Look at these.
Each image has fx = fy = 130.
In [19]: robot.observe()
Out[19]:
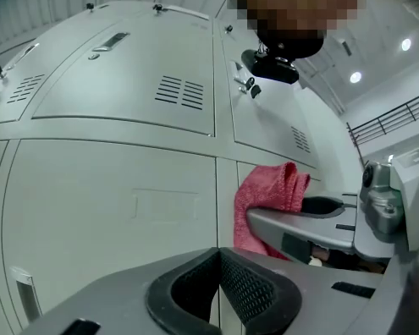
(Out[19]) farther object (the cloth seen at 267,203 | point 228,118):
point 228,118
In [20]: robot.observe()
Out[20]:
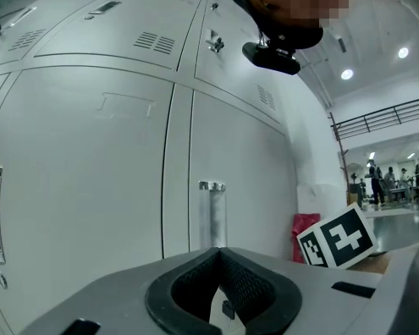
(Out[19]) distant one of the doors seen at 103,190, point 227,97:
point 227,97
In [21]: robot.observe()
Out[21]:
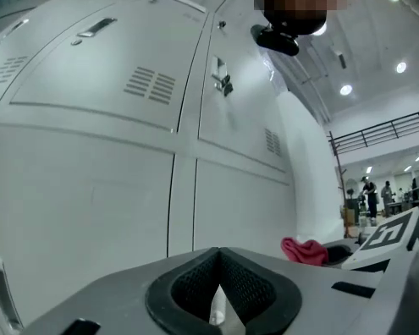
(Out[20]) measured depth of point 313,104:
33.9 cm
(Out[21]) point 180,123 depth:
17.8 cm
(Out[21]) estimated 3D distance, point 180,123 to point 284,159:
28.2 cm
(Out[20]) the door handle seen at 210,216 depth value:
15.9 cm
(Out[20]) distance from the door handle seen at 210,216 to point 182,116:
14.0 cm
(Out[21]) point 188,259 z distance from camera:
7.5 cm
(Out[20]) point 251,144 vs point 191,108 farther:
point 251,144
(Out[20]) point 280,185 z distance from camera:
25.4 cm
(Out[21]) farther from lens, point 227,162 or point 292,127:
point 292,127
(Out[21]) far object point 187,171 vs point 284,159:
point 284,159
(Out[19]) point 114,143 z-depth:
11.9 cm
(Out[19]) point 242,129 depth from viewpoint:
19.6 cm
